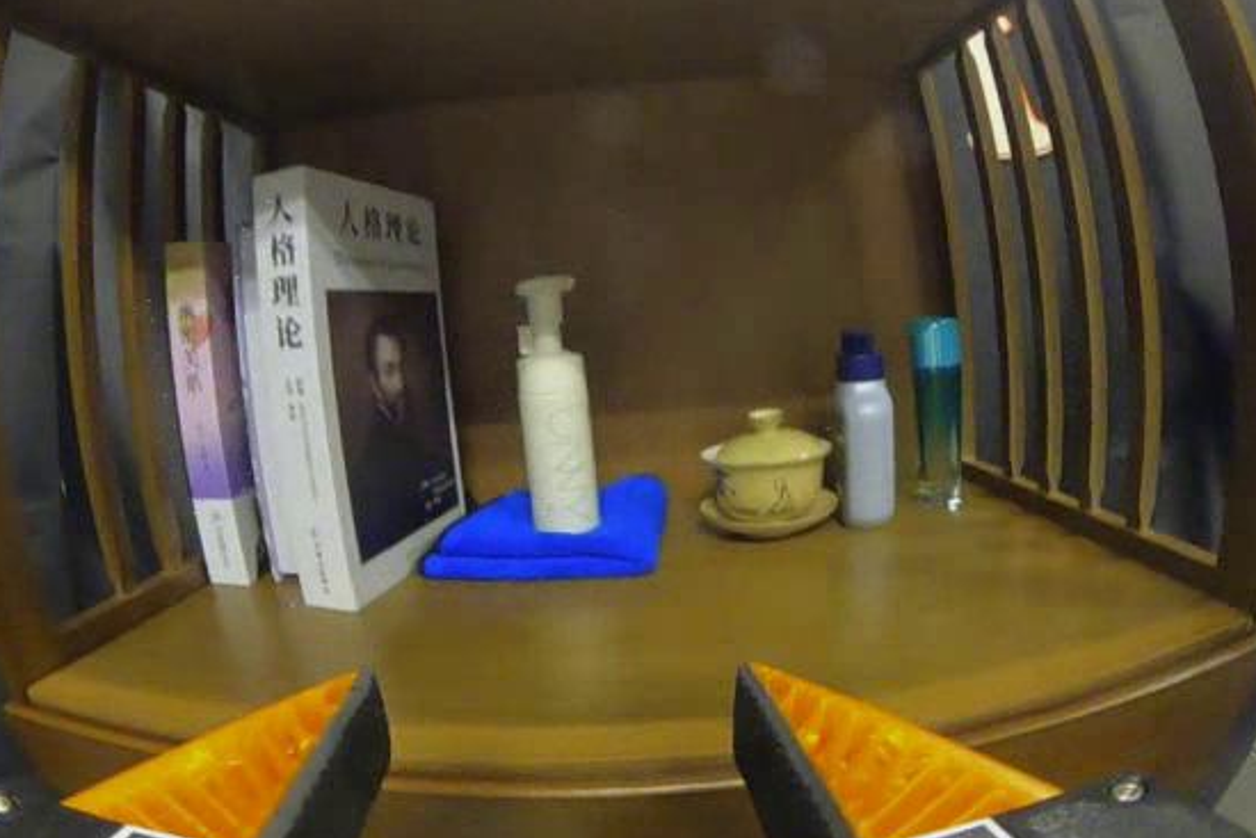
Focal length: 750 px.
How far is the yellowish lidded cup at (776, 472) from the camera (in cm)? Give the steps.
Physical size ≈ 7.2 cm
Edges: (710, 481), (828, 466)
Size in pixels = √((828 - 710)² + (481 - 466)²) = 119 px
Distance from the camera = focal length · physical size / size in pixels = 750 · 7.2 / 119 = 45.4 cm
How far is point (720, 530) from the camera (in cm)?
46.4
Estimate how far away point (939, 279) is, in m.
0.53
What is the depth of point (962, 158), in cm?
48.9
